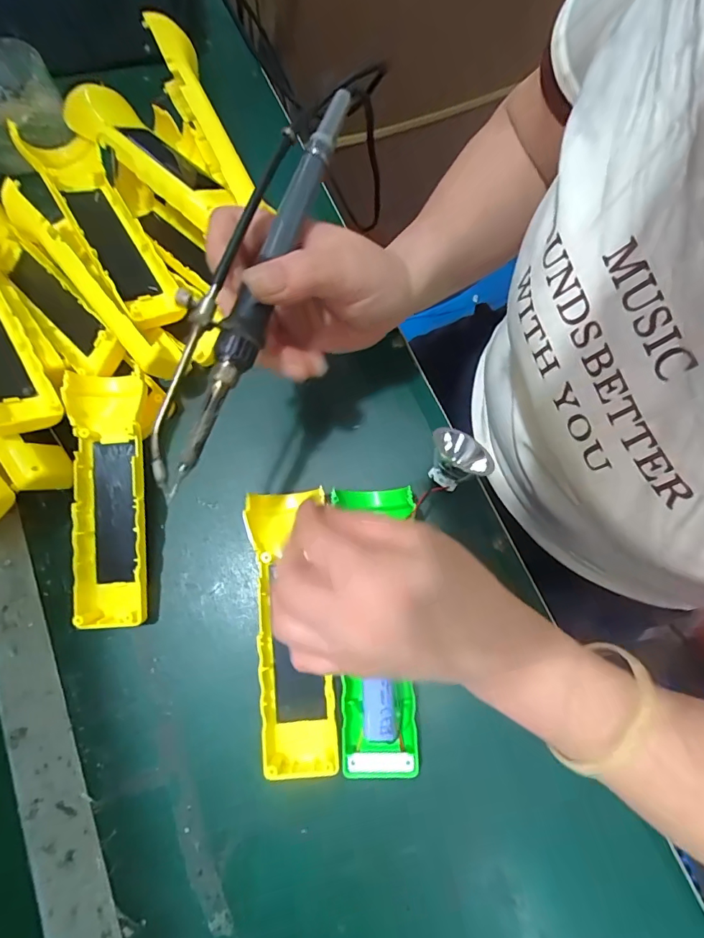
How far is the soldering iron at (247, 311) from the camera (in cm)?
21.2
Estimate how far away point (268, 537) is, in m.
0.269
